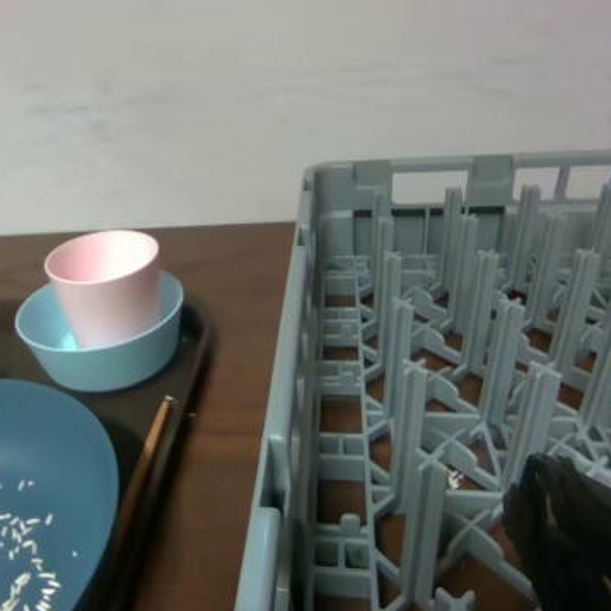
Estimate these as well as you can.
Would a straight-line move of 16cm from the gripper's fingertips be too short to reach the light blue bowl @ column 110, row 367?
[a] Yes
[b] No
[a] Yes
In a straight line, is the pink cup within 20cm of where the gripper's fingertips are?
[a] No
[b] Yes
[a] No
